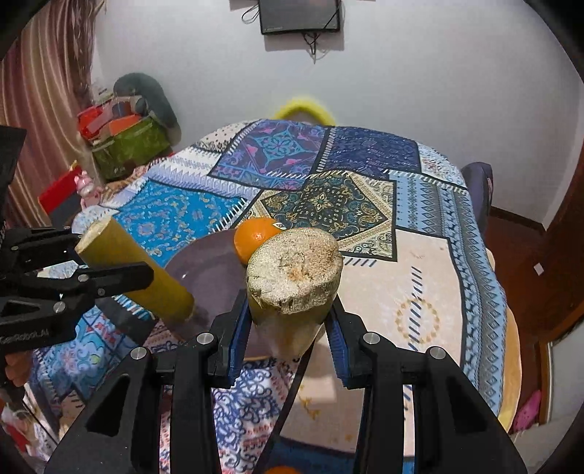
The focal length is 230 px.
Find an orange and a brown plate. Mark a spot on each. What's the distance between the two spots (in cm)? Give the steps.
Orange: at (254, 231), depth ≈ 24.9 cm
Brown plate: at (207, 267), depth ≈ 26.8 cm
Difference across the image ≈ 7.6 cm
Depth difference = 26.8 - 24.9 = 1.9 cm
Total distance = √(difference across the image² + depth difference²) = √(7.6² + 1.9²) = 7.8 cm
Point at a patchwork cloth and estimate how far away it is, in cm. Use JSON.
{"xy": [418, 279], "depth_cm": 23.3}
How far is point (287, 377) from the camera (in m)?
0.18
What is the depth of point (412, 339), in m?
0.19
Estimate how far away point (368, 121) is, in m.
1.05
